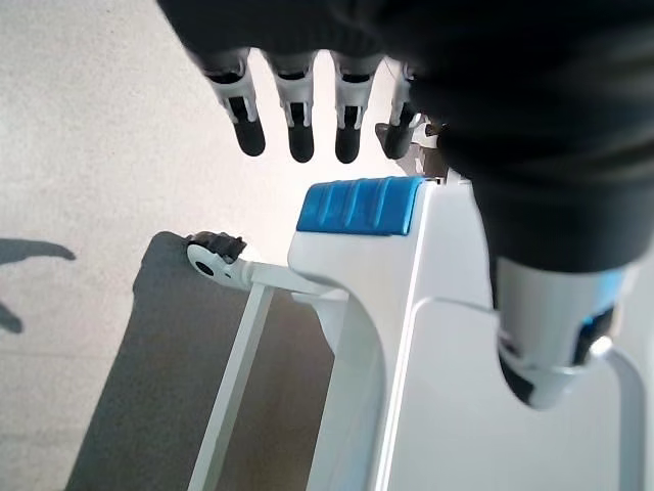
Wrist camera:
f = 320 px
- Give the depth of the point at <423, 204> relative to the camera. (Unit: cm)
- 24.2 cm
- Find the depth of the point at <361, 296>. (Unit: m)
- 0.231 m
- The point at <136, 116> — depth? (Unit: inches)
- 20.6 in
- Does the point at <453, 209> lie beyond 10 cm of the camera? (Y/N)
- Y
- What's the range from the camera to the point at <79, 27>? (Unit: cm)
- 45.9 cm
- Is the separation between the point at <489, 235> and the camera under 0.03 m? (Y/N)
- N
